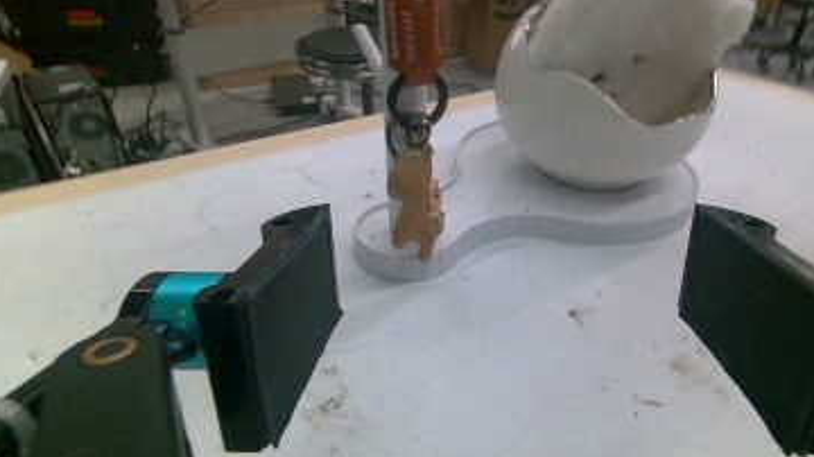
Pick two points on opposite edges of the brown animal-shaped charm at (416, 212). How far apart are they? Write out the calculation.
Physical size: about 5.4 cm
Endpoints: (408, 152), (422, 258)
Size in pixels = sqrt((422 - 408)^2 + (258 - 152)^2) = 107 px
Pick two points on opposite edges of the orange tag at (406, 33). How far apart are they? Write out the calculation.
Physical size: about 2.2 cm
Endpoints: (388, 34), (440, 32)
Size in pixels = sqrt((440 - 388)^2 + (34 - 32)^2) = 52 px
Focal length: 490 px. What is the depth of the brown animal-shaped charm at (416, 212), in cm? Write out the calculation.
Distance from the camera = focal length * physical size / size in pixels = 490 * 5.4 / 107 = 24.7 cm
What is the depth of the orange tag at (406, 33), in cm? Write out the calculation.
Distance from the camera = focal length * physical size / size in pixels = 490 * 2.2 / 52 = 20.7 cm
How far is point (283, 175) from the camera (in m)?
0.34
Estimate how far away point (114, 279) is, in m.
0.24
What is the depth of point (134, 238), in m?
0.27
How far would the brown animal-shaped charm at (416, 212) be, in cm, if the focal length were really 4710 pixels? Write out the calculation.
Distance from the camera = focal length * physical size / size in pixels = 4710 * 5.4 / 107 = 237.7 cm
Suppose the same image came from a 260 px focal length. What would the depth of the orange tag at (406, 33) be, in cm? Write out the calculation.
Distance from the camera = focal length * physical size / size in pixels = 260 * 2.2 / 52 = 11.0 cm
